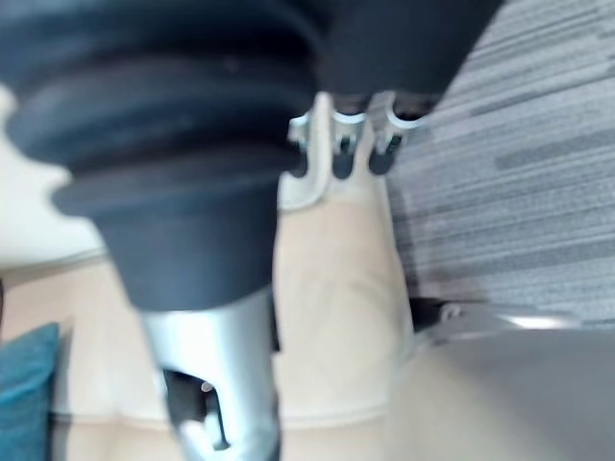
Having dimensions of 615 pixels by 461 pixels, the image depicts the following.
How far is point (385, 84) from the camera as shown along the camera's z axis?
7.3cm

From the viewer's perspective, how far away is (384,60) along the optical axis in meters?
0.065

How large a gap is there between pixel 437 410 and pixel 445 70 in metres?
0.123

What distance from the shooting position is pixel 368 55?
0.205 feet

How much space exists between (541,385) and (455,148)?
557 mm

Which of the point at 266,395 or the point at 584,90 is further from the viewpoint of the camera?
the point at 584,90

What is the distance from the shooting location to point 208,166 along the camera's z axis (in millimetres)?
45

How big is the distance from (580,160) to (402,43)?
611mm

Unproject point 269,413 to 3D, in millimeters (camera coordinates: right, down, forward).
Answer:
(-7, 40, 68)

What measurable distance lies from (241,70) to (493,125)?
0.653 meters

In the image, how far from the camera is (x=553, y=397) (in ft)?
0.334

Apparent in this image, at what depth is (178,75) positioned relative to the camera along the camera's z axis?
0.132ft

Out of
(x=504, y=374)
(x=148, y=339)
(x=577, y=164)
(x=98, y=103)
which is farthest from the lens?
(x=577, y=164)

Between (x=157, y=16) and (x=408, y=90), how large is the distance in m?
0.062

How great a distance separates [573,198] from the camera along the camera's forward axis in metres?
0.467

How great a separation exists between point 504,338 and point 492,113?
56.7 cm

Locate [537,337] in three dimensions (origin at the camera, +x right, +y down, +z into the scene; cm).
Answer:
(10.9, 4.4, 13.2)

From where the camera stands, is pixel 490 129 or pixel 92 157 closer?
pixel 92 157

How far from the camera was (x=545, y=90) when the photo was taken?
52.2 centimetres

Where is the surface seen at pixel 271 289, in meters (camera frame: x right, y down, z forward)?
(-0.006, 0.011, 0.064)

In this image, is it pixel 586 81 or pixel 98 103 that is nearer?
pixel 98 103

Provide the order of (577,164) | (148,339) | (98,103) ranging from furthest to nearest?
(577,164)
(148,339)
(98,103)

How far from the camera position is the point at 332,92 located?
72mm
